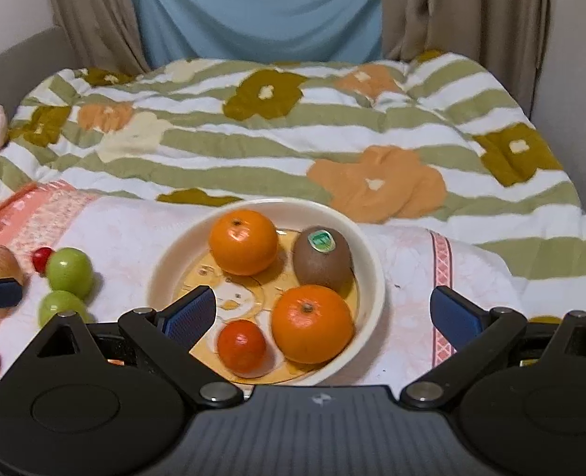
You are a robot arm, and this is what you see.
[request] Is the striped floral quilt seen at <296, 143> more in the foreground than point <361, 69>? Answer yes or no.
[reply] Yes
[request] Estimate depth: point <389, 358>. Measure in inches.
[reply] Looks like 10.0 inches.
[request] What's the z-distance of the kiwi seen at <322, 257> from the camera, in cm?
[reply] Estimated at 27.9 centimeters.
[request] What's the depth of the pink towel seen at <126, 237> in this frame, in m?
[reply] Depth: 0.383 meters.
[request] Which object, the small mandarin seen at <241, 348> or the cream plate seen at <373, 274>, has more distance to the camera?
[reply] That's the cream plate.
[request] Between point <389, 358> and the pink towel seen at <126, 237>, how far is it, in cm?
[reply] approx 31.2 centimeters
